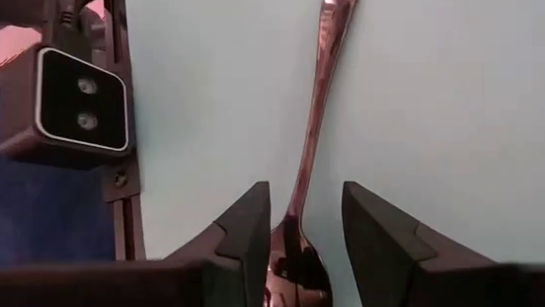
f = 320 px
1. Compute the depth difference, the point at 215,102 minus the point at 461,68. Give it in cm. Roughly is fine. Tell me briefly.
Around 4 cm deeper.
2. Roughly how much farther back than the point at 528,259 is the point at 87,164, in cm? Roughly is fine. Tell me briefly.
Looks like 5 cm.
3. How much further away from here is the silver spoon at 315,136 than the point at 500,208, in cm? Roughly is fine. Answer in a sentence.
The gap is 3 cm.
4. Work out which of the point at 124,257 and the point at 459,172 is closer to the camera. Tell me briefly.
The point at 459,172.
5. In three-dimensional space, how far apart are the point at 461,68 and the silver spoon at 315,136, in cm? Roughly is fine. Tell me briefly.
Close to 6 cm.
